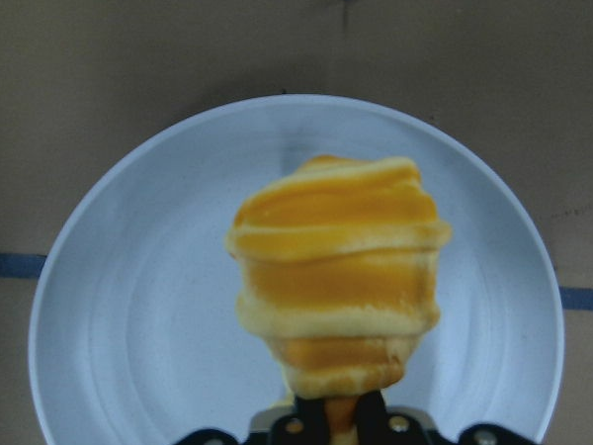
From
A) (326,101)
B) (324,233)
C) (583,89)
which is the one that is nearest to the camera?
(324,233)

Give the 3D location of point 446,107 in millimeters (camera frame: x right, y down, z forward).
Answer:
(61, -47, 184)

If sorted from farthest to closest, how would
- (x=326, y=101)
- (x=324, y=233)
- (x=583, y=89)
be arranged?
(x=583, y=89) > (x=326, y=101) > (x=324, y=233)

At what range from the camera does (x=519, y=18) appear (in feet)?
0.59

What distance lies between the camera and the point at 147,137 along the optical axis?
184 millimetres

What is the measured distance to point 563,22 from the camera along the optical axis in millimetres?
180

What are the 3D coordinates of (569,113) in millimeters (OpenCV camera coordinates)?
(113, -45, 186)

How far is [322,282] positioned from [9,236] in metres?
0.15

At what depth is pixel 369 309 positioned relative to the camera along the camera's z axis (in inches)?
4.60

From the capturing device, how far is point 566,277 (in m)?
0.20

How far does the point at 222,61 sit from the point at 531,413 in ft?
0.61

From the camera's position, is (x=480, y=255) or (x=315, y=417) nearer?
(x=315, y=417)

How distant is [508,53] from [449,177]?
0.184 ft

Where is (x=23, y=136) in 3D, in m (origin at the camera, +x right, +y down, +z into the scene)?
(-0.109, -0.034, 0.183)

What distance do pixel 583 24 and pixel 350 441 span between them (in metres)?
0.18

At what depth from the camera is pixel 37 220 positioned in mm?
189

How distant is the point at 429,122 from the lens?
0.18 m

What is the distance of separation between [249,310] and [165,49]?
0.11m

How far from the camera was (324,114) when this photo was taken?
0.540ft

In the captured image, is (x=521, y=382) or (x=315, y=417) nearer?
(x=315, y=417)

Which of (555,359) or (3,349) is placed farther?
(3,349)

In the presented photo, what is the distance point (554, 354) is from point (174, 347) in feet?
0.50

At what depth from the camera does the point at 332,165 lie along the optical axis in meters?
0.13
